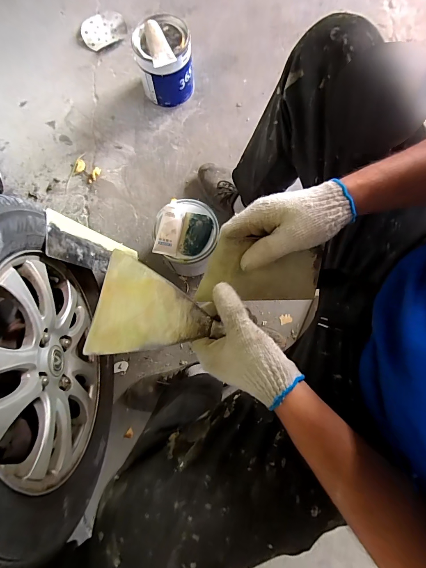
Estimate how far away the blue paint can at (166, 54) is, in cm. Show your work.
Endpoints: (158, 13), (166, 107)
Physical span ≈ 26.2 cm
Span in the image = √((166 - 158)² + (107 - 13)²) = 94 px
Focal length ≈ 300 px
Distance from the camera = focal length · physical span / span in the image = 300 · 26.2 / 94 = 83.6 cm
